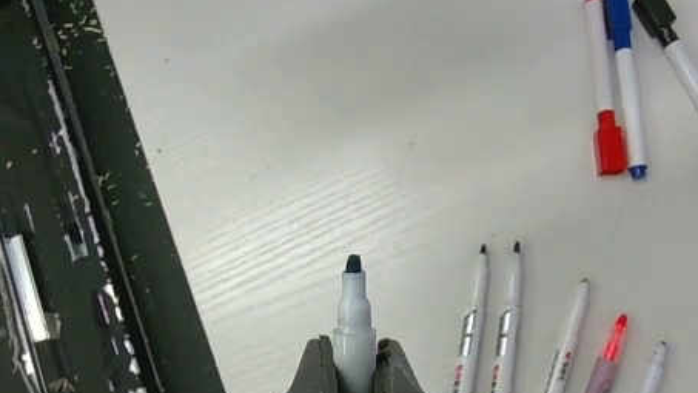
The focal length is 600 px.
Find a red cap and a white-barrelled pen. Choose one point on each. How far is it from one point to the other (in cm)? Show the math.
Red cap: pixel (609, 142), depth ≈ 31.8 cm
White-barrelled pen: pixel (469, 349), depth ≈ 31.6 cm
Offset across the image ≈ 13.3 cm
Depth offset = 31.8 - 31.6 = 0.2 cm
Straight-line distance = √(offset across the image² + depth offset²) = √(13.3² + 0.2²) = 13.3 cm
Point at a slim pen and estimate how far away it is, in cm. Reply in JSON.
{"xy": [603, 376], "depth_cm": 30.3}
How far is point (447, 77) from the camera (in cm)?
34.6
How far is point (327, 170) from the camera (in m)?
0.35
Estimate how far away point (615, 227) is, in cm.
32.0
